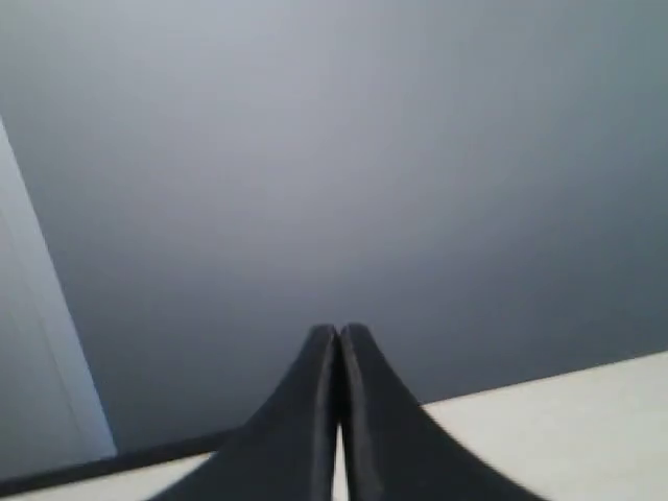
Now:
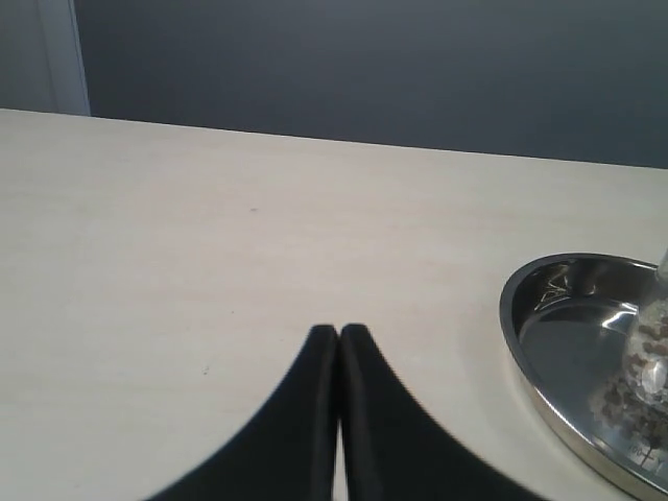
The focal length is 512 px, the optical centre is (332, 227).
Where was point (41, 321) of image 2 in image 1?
out of view
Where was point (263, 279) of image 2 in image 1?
out of view
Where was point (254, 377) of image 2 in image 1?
out of view
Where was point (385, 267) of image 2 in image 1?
out of view
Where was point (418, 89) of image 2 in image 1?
[415, 311]
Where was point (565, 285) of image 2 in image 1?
out of view
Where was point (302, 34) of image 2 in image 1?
[292, 296]
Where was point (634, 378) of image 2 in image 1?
out of view
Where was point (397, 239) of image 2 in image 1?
out of view
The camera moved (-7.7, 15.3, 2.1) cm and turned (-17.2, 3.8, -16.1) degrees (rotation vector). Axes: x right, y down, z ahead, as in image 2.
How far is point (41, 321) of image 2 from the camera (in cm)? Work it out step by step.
In image 1: out of view, so can't triangulate
Depth by eye ≈ 35.7 cm
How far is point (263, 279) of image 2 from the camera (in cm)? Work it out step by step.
In image 1: out of view, so can't triangulate
Depth by eye ≈ 42.5 cm
